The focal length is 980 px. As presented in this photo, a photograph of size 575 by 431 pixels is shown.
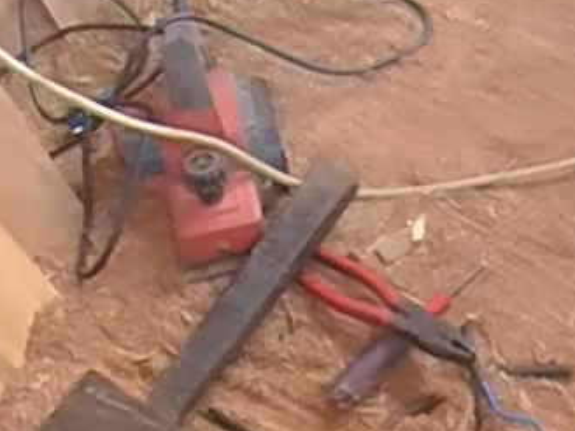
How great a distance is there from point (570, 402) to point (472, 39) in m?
0.453

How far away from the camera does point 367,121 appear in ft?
3.322

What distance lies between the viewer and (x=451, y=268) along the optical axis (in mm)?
857

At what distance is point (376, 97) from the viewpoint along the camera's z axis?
103.0 cm

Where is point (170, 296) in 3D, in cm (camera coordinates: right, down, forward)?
(-10.3, 7.2, 88.8)

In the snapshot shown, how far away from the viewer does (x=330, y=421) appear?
2.586 feet

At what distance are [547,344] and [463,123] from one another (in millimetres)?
276

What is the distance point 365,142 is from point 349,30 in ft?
0.537

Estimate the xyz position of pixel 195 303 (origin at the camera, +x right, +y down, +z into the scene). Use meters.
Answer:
(-0.080, 0.077, 0.875)

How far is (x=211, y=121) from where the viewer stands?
0.903 meters

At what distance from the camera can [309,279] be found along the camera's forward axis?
87.2 centimetres

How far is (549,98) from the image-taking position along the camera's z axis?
99.7 cm

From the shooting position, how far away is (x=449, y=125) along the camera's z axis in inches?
39.08

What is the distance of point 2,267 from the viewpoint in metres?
0.828

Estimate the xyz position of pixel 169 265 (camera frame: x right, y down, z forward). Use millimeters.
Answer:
(-106, 45, 903)

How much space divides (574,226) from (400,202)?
16.1 cm

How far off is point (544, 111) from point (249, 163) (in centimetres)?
31.7

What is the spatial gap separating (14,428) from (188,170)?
9.87 inches
